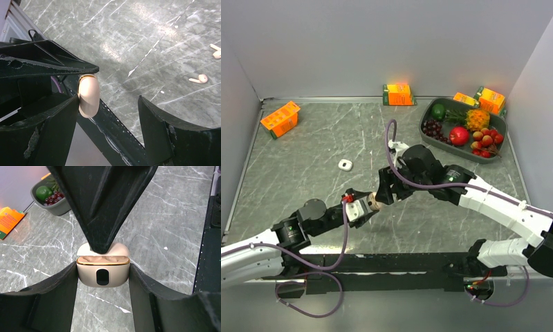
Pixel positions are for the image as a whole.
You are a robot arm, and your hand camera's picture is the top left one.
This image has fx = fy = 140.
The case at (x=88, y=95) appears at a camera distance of 15 centimetres.
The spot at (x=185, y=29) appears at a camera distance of 28 centimetres.
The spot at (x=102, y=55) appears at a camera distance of 37 centimetres.
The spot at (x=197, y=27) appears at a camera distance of 27 centimetres.
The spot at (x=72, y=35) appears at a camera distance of 41 centimetres.
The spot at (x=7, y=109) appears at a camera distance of 16 centimetres.
